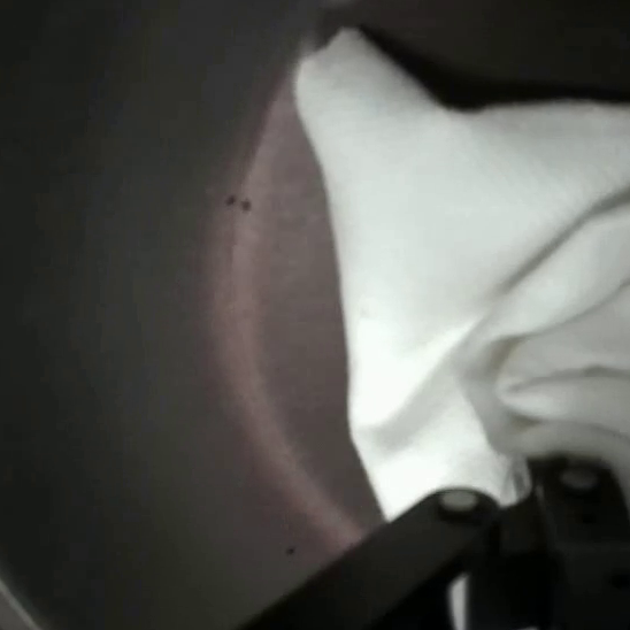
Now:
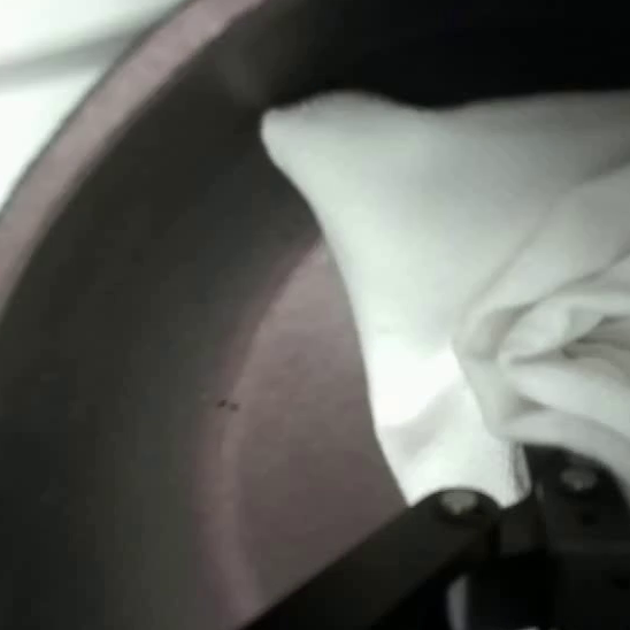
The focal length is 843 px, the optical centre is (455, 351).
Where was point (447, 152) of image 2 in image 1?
moved
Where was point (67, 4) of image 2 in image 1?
out of view
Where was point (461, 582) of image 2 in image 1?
on the gripper
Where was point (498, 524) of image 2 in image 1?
on the gripper
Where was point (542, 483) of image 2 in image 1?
on the gripper
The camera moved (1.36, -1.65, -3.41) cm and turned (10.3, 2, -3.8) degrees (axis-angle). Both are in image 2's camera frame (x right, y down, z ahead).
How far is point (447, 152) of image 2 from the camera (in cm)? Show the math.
In image 1: it moved, so can't triangulate
Depth by eye: about 14.8 cm
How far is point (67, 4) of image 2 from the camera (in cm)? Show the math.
In image 1: out of view, so can't triangulate
Depth by eye: about 14.3 cm
